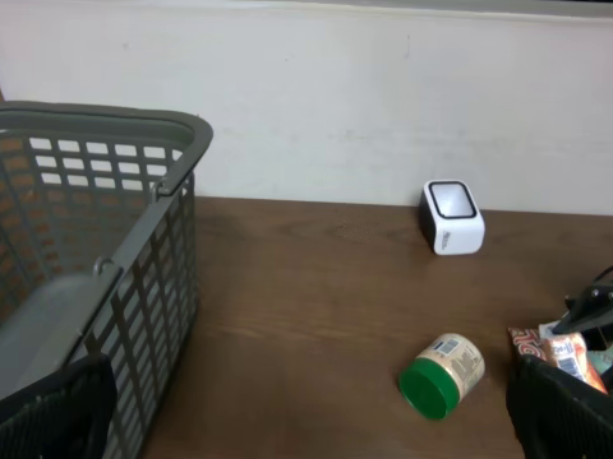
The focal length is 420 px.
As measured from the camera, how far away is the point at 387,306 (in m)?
0.62

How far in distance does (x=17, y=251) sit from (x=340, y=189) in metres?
0.54

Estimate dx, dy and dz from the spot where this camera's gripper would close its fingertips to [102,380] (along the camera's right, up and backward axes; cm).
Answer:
(-4.8, -0.2, -0.3)

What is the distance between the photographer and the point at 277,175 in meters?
0.81

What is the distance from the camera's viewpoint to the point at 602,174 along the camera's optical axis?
0.79 metres

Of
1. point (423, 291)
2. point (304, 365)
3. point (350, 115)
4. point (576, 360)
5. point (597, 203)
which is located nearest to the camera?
point (576, 360)

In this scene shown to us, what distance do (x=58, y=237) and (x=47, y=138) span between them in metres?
0.15

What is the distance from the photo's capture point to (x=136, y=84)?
710mm

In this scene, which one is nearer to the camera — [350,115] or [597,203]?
[350,115]

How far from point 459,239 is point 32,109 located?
62.9 centimetres

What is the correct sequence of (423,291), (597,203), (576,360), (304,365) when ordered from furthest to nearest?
(597,203) > (423,291) > (304,365) > (576,360)

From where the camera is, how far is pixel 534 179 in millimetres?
804

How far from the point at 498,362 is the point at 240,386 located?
13.21 inches

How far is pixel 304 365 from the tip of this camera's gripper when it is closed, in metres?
0.46

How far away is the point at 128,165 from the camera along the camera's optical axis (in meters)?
0.51

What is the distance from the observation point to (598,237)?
0.77m

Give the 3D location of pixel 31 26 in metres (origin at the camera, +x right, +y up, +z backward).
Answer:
(-0.441, 0.326, -0.659)

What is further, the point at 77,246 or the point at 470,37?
the point at 470,37

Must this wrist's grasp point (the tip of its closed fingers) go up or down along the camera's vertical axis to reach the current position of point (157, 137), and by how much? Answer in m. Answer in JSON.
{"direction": "up", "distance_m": 0.135}

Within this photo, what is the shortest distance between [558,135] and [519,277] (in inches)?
11.16

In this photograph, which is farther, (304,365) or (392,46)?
(392,46)

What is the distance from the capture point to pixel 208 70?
2.273ft

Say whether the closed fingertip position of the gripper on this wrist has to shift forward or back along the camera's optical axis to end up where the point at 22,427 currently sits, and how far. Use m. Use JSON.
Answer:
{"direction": "back", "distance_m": 0.024}

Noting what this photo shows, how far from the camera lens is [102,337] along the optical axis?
0.28 metres

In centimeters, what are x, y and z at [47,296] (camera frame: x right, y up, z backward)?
(-35.6, -9.2, -56.8)

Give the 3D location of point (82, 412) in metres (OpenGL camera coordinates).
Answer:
(-0.048, -0.039, -0.088)

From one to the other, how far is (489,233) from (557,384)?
2.467 feet
